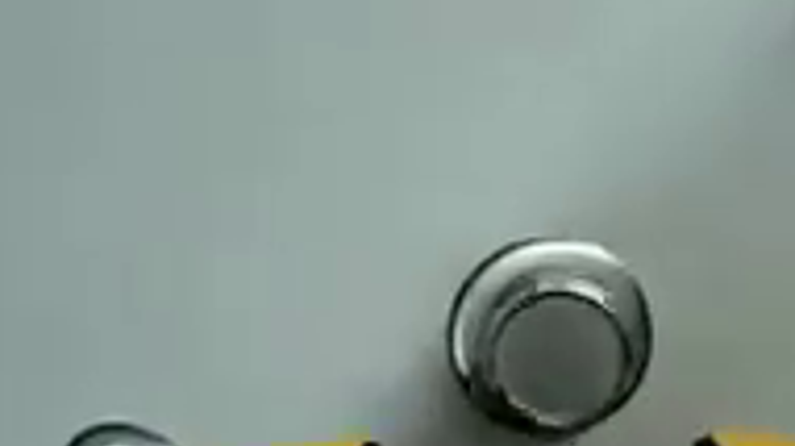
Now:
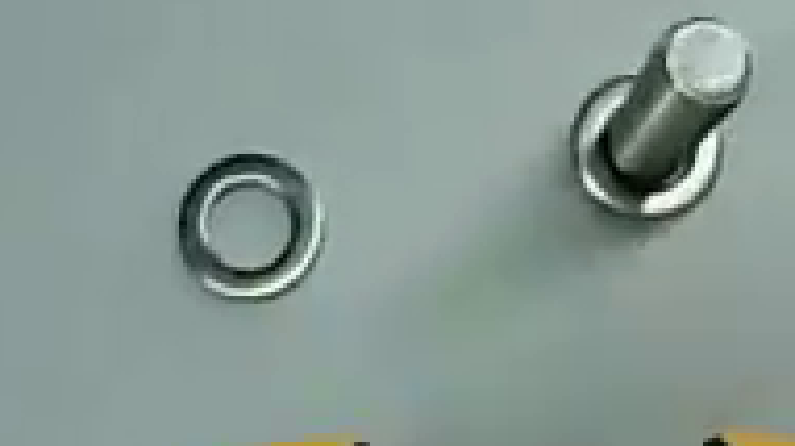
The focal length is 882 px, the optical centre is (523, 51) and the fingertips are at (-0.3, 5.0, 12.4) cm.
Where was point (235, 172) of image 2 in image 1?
[100, 444]
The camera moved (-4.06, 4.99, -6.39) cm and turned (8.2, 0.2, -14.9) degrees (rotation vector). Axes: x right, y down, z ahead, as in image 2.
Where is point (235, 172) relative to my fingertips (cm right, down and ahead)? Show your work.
In image 1: (100, 444)
Lens distortion: too large to triangulate
Estimated depth: about 21.1 cm
Right of the camera: about -7.2 cm
Down from the camera: about 3.0 cm
Offset = (right, down, depth) - fingertips = (-7.2, 3.0, 21.1) - (-0.3, 5.0, 12.4) = (-6.9, -2.0, 8.7) cm
Between the fingers? no
